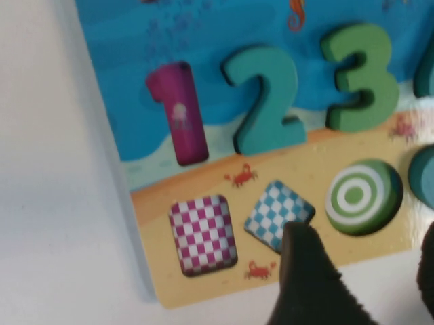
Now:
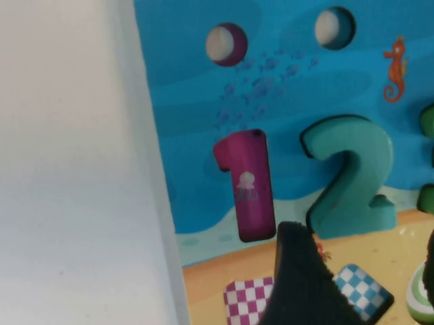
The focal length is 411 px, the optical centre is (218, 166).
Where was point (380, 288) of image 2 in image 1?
[304, 202]
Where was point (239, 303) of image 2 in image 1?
[184, 224]
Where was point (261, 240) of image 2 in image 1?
[196, 163]
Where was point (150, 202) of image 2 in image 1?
[94, 136]
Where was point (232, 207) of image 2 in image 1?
[168, 135]
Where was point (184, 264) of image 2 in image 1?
[131, 189]
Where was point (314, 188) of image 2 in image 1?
[237, 112]
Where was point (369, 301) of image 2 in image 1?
[295, 216]
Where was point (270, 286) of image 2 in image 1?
[210, 206]
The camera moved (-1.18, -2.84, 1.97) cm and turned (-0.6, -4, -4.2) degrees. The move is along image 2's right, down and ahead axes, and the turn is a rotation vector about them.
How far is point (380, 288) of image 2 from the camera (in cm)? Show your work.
Match in image 1: (304, 202)
Lens distortion: small
With the camera's turn undone = (304, 202) rotated by (0.6, 4, 4.2) degrees = (332, 206)
Parallax in y = 206 - 288 = -82 px
Pixels from centre = 206 - 166 = 40 px
Depth = (focal length × move down - pixels from centre × move ahead) / parallax = (411 × (-2.84) - 40 × 1.97) / (-82) = (-1167.24 - 78.8) / (-82) = -1246.04 / (-82) = 15.2 cm
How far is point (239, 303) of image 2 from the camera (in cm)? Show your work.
Match in image 1: (184, 224)
Lens distortion: small
With the camera's turn undone = (184, 224) rotated by (0.6, 4, 4.2) degrees = (209, 218)
Parallax in y = 218 - 303 = -85 px
Pixels from centre = 218 - 166 = 52 px
Depth = (focal length × move down - pixels from centre × move ahead) / parallax = (411 × (-2.84) - 52 × 1.97) / (-85) = (-1167.24 - 102.44) / (-85) = -1269.68 / (-85) = 14.9 cm
